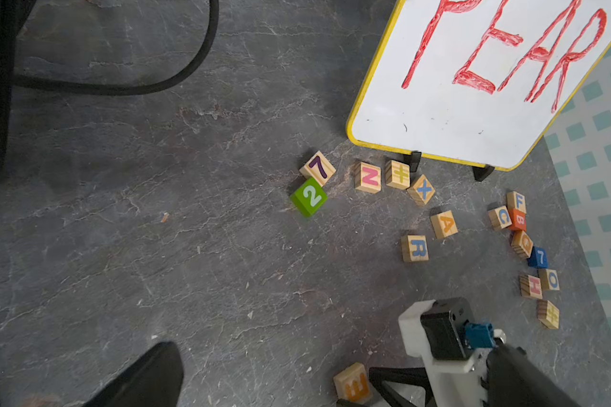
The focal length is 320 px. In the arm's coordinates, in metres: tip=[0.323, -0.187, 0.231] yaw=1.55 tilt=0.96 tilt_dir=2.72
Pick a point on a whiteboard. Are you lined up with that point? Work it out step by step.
Whiteboard: pixel (463, 103)
Going straight down, the gripper lands at: (206, 335)
Error right in the image ≈ 0.260 m
Error up in the image ≈ 0.250 m
Image right, in the arm's axes = (cos(yaw), sin(yaw)) = (cos(1.55), sin(1.55)) = (0.021, 1.000)
Image up, in the arm's axes = (-sin(yaw), cos(yaw)) = (-1.000, 0.021)
Move = error right × image right + error up × image up = 0.260 × (0.021, 1.000) + 0.250 × (-1.000, 0.021) = (-0.245, 0.265) m
Goal = tip + move = (0.323, -0.187) + (-0.245, 0.265) = (0.078, 0.078) m
Distance to move = √((-0.245)² + 0.265²) = 0.361 m
Lined up (within 0.02 m)? 0.361 ≥ 0.02, so no
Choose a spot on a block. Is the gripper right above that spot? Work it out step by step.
Block: pixel (310, 196)
Going straight down, the gripper lands at: (206, 335)
Error right in the image ≈ 0.085 m
Error up in the image ≈ 0.126 m
Image right, in the arm's axes = (cos(yaw), sin(yaw)) = (cos(1.55), sin(1.55)) = (0.021, 1.000)
Image up, in the arm's axes = (-sin(yaw), cos(yaw)) = (-1.000, 0.021)
Move = error right × image right + error up × image up = 0.085 × (0.021, 1.000) + 0.126 × (-1.000, 0.021) = (-0.124, 0.088) m
Goal = tip + move = (0.323, -0.187) + (-0.124, 0.088) = (0.199, -0.099) m
Distance to move = √((-0.124)² + 0.088²) = 0.152 m
Lined up (within 0.02 m)? 0.152 ≥ 0.02, so no
